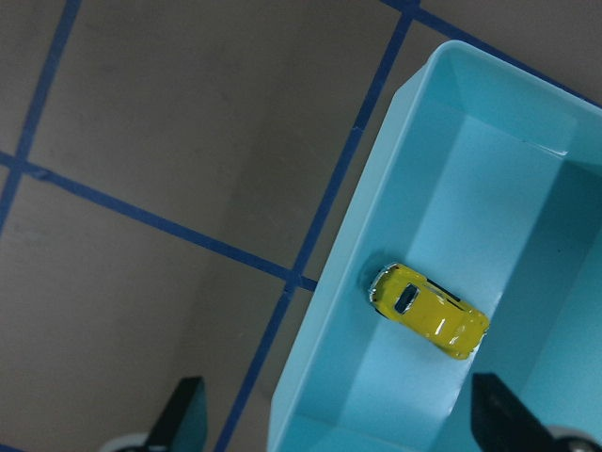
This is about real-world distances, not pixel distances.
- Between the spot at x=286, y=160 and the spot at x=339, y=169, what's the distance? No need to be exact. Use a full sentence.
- Between the spot at x=286, y=160 and the spot at x=339, y=169, the distance is 45 millimetres.
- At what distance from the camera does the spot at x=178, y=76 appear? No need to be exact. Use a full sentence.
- From where the picture was taken, the spot at x=178, y=76 is about 345 millimetres away.
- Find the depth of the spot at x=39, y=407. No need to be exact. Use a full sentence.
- The spot at x=39, y=407 has a depth from the camera of 380 millimetres.
